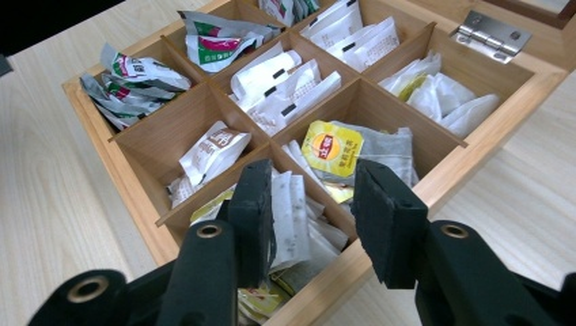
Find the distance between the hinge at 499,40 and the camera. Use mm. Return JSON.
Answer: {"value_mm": 180}
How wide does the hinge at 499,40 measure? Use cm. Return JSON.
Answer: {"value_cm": 2.1}
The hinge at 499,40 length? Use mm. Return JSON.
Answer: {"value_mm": 37}
